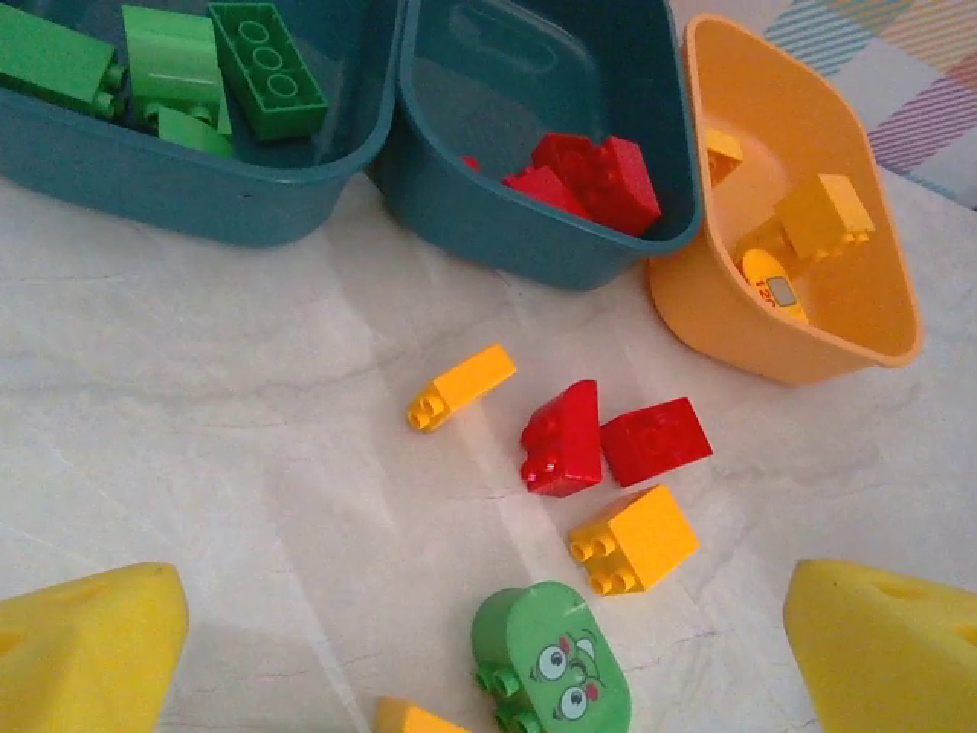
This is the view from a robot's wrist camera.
Operator: What is the current distance between the fingertips and the red lego at <649, 442>?
Robot: Approximately 20.6 cm.
Operator: How far are you from the yellow lego at <469, 381>? Measure from the fingertips.
Robot: Approximately 15.5 cm.
Operator: Would moving the gripper 16 cm in its pointing direction leave it still before the green lego at <551, 672>?
Robot: No.
Operator: hmm, the green lego at <551, 672>... left of my hand or right?
Robot: Right.
